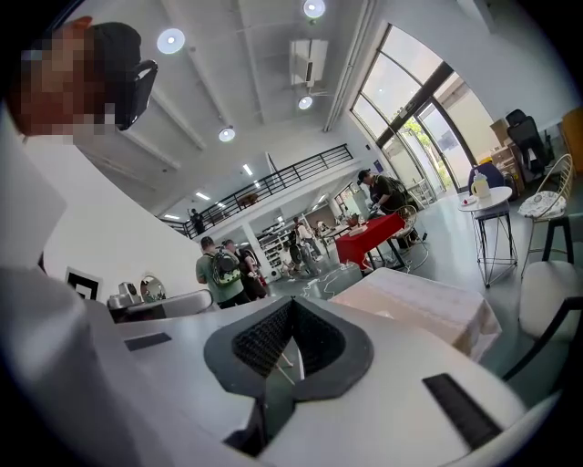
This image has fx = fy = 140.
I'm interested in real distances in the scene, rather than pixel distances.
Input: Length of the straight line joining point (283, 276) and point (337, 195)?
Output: Straight line: 543.0 cm.
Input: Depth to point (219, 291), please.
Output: Looks like 164.9 cm.
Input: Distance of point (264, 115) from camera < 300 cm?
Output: Nope.
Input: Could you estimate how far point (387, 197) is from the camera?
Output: 186.4 cm from the camera.
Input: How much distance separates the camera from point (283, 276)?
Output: About 456.1 cm.
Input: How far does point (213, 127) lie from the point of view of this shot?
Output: 410.3 cm.
